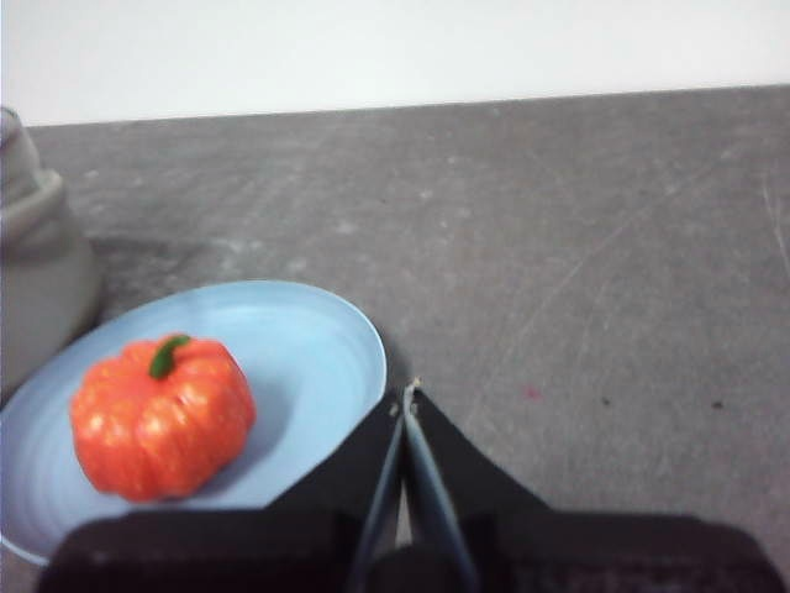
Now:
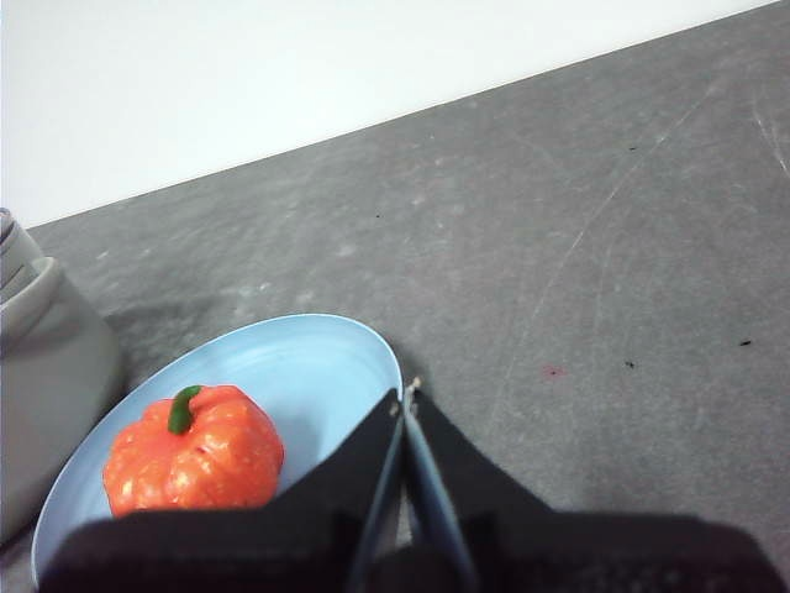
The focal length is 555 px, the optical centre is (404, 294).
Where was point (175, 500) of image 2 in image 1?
[145, 445]
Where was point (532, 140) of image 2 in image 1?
[547, 161]
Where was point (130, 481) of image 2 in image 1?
[100, 416]
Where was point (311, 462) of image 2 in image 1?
[281, 433]
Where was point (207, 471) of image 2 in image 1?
[182, 422]
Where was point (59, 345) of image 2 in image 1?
[45, 261]
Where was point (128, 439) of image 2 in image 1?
[104, 373]
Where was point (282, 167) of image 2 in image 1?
[292, 127]
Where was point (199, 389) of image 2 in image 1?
[186, 340]
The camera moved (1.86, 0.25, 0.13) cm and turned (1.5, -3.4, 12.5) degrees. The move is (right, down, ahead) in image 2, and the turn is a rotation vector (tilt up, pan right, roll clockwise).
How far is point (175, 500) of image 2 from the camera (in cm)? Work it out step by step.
Match in image 1: (145, 445)
Lens distortion: small
Without the rotation = (145, 445) rotated by (-1.5, 3.4, -12.5) degrees = (221, 505)
Disparity in x = 221 - 175 = 46 px
Pixels from centre = 221 - 404 = -183 px
Depth = (focal length × move right - pixels from centre × move ahead) / disparity = (555 × 1.86 - (-183) × 0.13) / 46 = (1032.3 - (-23.79)) / 46 = 1056.09 / 46 = 23.0 cm
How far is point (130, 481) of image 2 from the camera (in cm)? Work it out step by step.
Match in image 1: (100, 416)
Lens distortion: small
Without the rotation = (100, 416) rotated by (-1.5, 3.4, -12.5) degrees = (173, 486)
Disparity in x = 173 - 130 = 43 px
Pixels from centre = 173 - 404 = -231 px
Depth = (focal length × move right - pixels from centre × move ahead) / disparity = (555 × 1.86 - (-231) × 0.13) / 43 = (1032.3 - (-30.03)) / 43 = 1062.33 / 43 = 24.7 cm
